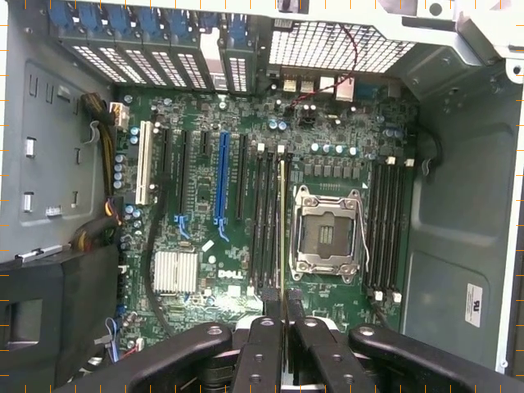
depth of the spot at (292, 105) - 32.7 cm
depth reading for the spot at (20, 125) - 21.3 cm
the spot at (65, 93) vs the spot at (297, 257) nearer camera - The spot at (65, 93)
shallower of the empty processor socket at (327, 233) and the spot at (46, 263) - The spot at (46, 263)
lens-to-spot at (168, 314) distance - 35.0 cm
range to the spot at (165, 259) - 34.3 cm
